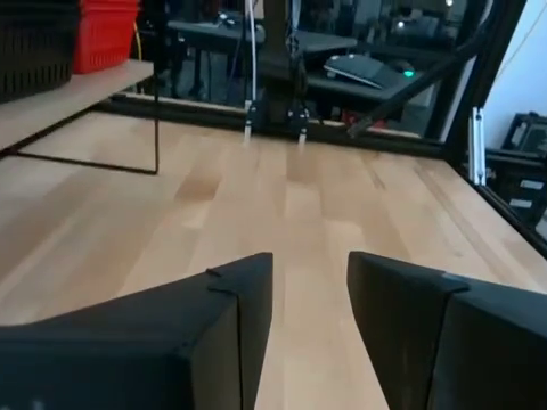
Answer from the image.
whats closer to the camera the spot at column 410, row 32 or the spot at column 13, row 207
the spot at column 13, row 207
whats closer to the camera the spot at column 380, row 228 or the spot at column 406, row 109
the spot at column 380, row 228
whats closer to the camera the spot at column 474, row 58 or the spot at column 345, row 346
the spot at column 345, row 346
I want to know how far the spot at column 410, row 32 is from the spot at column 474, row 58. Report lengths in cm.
192 cm
